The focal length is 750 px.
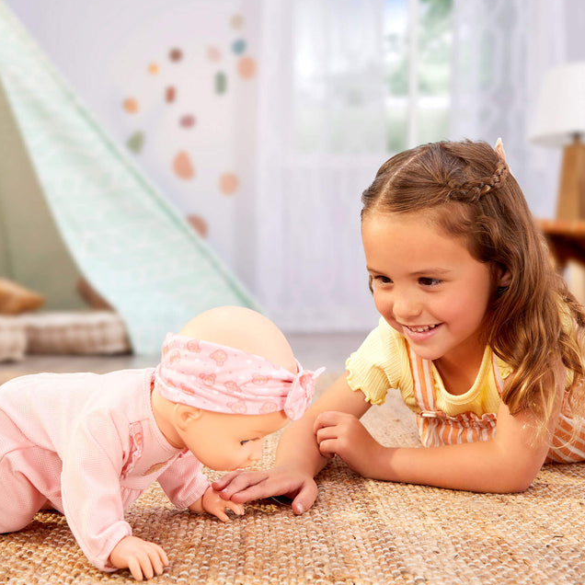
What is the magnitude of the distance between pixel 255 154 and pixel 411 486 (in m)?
2.60

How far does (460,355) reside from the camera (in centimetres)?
87

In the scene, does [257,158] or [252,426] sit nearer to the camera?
[252,426]

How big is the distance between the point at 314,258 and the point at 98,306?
0.97m

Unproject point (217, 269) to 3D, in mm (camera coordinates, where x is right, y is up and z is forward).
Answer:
(-256, 80, 2574)

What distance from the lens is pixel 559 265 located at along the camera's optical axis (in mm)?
2211

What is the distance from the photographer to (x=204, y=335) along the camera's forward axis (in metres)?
0.60

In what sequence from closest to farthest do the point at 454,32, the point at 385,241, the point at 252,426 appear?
1. the point at 252,426
2. the point at 385,241
3. the point at 454,32

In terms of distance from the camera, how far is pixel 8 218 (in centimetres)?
274

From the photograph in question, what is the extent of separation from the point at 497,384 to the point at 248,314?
332 mm

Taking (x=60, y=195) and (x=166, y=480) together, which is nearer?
(x=166, y=480)

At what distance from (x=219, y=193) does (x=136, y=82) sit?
1.92ft

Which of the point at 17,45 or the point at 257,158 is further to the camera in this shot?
the point at 257,158

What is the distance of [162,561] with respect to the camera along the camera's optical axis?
595 millimetres

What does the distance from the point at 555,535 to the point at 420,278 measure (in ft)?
0.87

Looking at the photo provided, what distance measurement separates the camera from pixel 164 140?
3.26m

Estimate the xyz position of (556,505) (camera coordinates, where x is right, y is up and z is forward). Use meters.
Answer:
(0.27, -0.22, 0.76)

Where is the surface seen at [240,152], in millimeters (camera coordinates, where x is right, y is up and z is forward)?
(-226, 610, 3286)

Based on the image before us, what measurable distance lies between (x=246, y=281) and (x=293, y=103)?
30.8 inches

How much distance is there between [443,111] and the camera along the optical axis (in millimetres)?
3218

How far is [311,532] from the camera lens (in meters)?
0.68

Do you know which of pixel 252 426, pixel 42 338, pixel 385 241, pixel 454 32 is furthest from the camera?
pixel 454 32

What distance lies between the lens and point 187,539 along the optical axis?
2.19 ft
